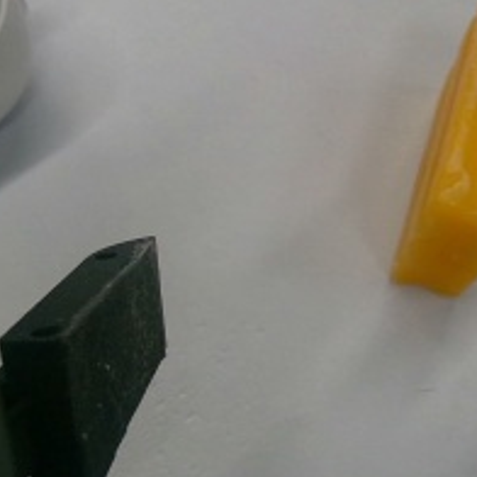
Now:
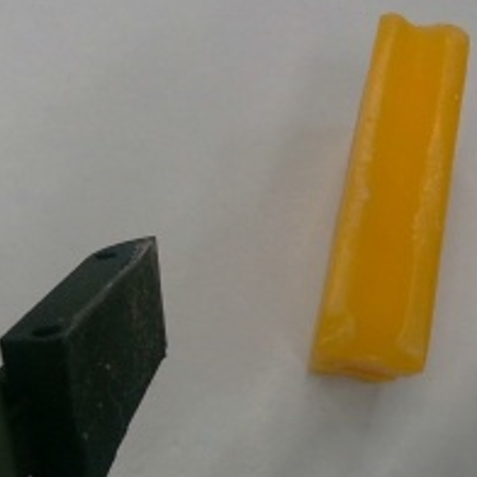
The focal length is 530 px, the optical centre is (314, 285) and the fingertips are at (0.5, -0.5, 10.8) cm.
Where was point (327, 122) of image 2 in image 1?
[417, 81]
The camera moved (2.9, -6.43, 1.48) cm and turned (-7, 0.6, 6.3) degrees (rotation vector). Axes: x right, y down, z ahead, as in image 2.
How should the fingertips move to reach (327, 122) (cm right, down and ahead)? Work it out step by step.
Match in image 1: (417, 81)
Lens distortion: small
Corrected for the turn = (417, 81) rotated by (7, -0.6, -6.3) degrees = (389, -7)
Disparity in y = -7 - 122 = -129 px
Pixels from centre = -7 - 285 = -292 px
Depth = (focal length * move down - pixels from centre * move ahead) / disparity = (530 * (-6.43) - (-292) * 1.48) / (-129) = (-3407.9 - (-432.16)) / (-129) = -2975.74 / (-129) = 23.1 cm
Right of the camera = (x - centre x) * depth / focal length = (327 - 314) * 23.1 / 530 = 0.6 cm
Down from the camera = (y - centre y) * depth / focal length = (122 - 285) * 23.1 / 530 = -7.1 cm
Offset = (right, down, depth) - fingertips = (0.6, -7.1, 23.1) - (0.5, -0.5, 10.8) = (0.1, -6.6, 12.3) cm
Between the fingers? no
